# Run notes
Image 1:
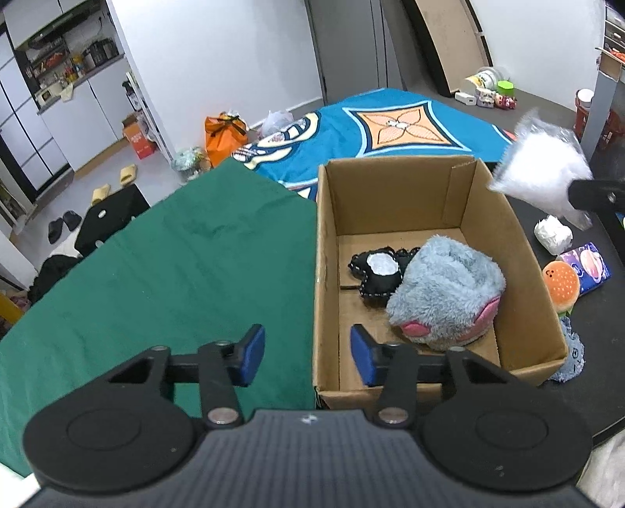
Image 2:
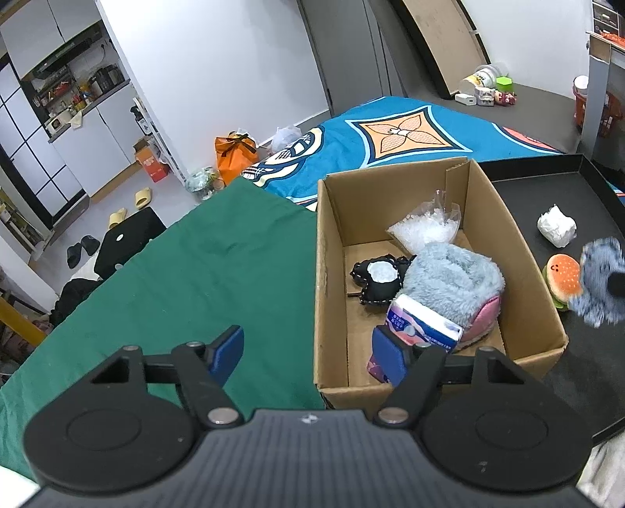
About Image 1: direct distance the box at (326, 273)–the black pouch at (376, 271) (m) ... 0.08
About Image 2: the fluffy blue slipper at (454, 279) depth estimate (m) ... 0.19
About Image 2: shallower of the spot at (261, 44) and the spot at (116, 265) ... spot at (116, 265)
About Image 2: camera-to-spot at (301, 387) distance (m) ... 0.25
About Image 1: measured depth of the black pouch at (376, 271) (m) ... 0.25
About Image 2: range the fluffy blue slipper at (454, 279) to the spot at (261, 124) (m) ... 1.48
